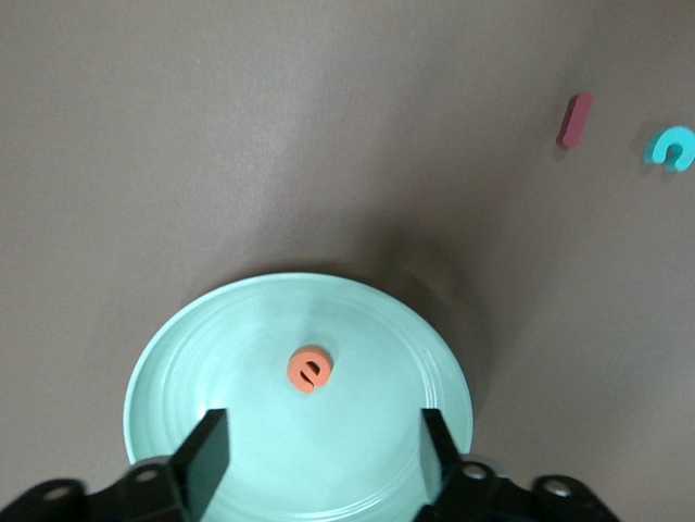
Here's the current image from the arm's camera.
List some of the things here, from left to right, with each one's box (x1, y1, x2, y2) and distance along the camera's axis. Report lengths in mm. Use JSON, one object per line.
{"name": "mint green plate", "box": [124, 273, 472, 522], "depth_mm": 261}
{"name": "turquoise plastic letter", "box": [644, 126, 695, 172], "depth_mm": 231}

